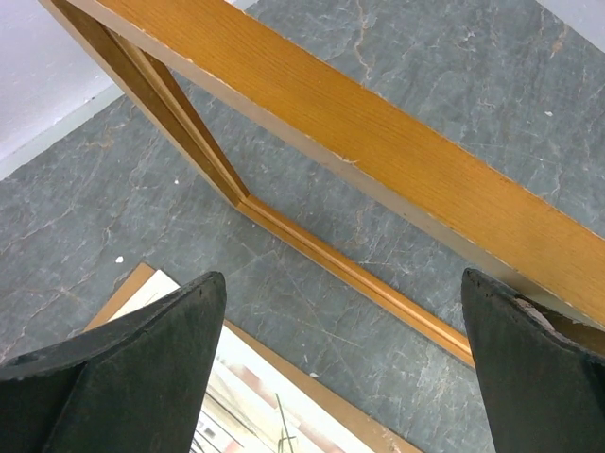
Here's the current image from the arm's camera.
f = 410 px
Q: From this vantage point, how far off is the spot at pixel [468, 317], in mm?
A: Around 134 millimetres.
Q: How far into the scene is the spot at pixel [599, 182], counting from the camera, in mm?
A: Looks like 468 millimetres.
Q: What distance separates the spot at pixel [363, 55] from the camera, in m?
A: That's 0.513 metres.
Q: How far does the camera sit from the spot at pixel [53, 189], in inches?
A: I'd say 17.7 inches.
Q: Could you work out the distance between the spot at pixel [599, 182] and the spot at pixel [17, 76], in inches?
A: I'd say 25.5 inches.
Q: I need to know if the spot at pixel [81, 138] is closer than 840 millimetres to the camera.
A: yes
